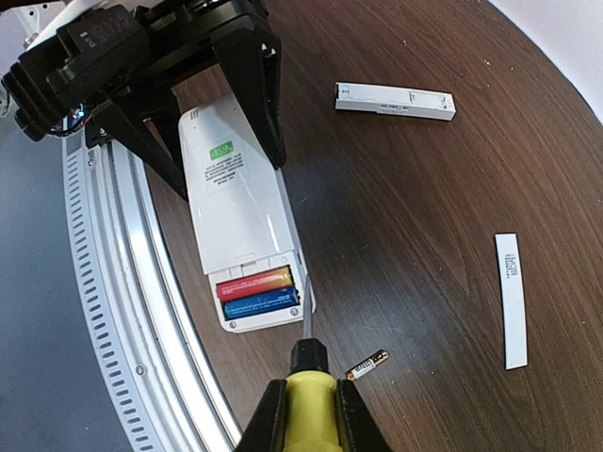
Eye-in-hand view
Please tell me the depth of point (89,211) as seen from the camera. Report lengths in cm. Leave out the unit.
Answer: 34.0
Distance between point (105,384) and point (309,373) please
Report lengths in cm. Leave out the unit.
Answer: 31.6
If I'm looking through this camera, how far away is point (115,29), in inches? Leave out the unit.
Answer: 3.0
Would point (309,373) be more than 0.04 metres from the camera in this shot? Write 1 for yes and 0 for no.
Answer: 1
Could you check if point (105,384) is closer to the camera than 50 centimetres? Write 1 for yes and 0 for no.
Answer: 1
